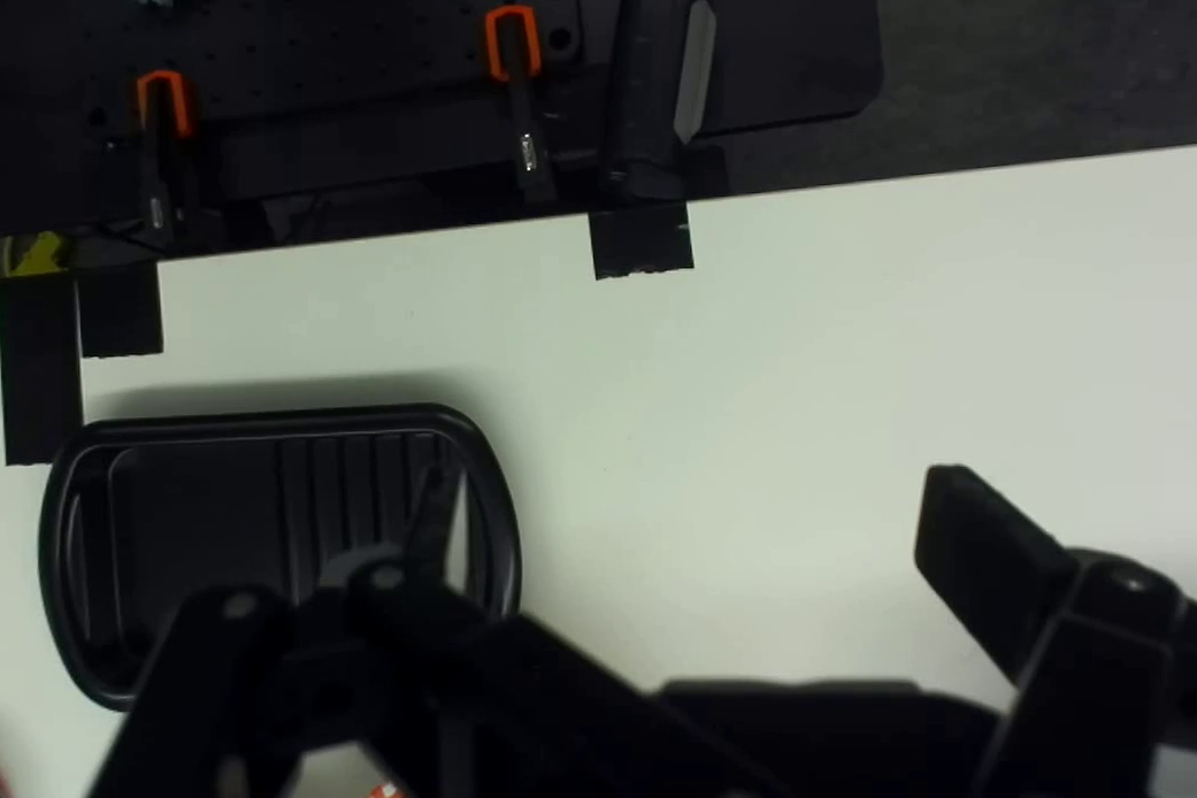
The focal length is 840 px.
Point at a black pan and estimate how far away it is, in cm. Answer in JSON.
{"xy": [279, 424], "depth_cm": 45.0}
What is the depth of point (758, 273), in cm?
43.7
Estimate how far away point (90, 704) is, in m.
0.48
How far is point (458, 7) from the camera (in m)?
0.49
